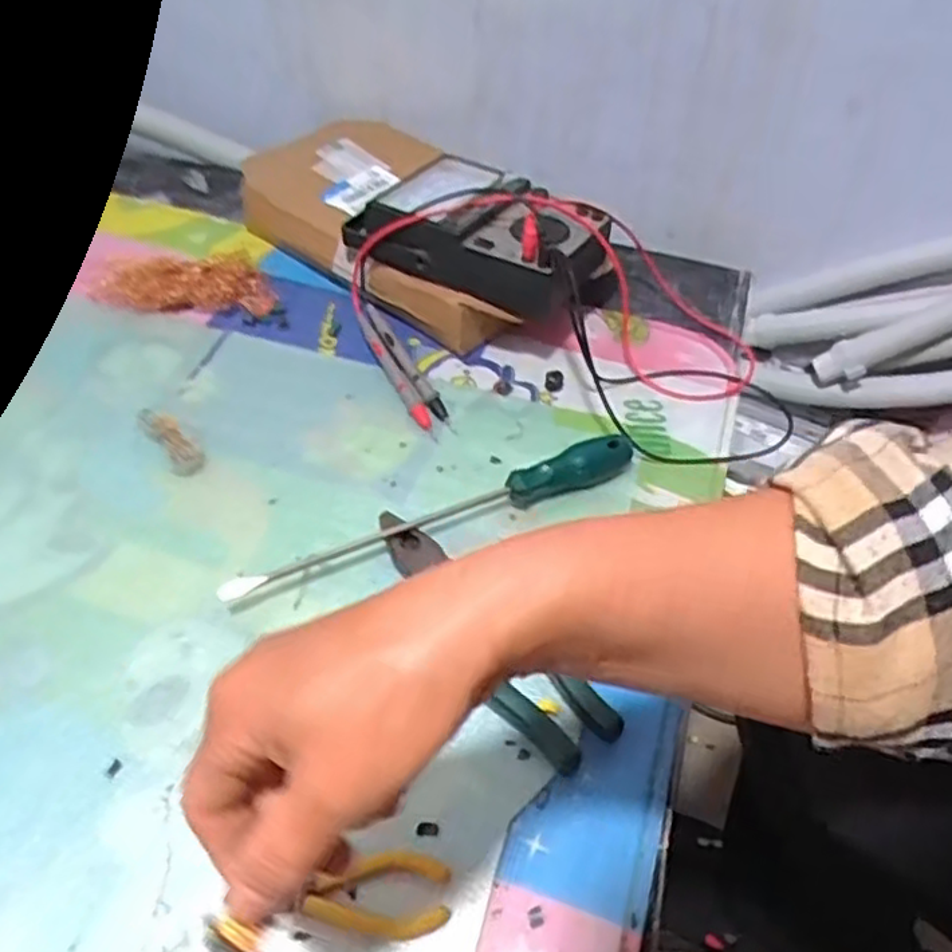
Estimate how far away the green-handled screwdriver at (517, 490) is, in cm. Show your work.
Edges: (220, 588), (631, 449)
Actual size across the view ~ 28.6 cm
Size in pixels = sqrt((631 - 220)**2 + (588 - 449)**2) = 434 px
Focal length ~ 840 px
Distance from the camera = focal length * actual size / size in pixels = 840 * 28.6 / 434 = 55.4 cm
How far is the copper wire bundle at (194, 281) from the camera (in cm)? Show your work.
Edges: (88, 289), (277, 298)
Actual size across the view ~ 15.8 cm
Size in pixels = sqrt((277 - 88)**2 + (298 - 289)**2) = 189 px
Distance from the camera = focal length * actual size / size in pixels = 840 * 15.8 / 189 = 70.2 cm
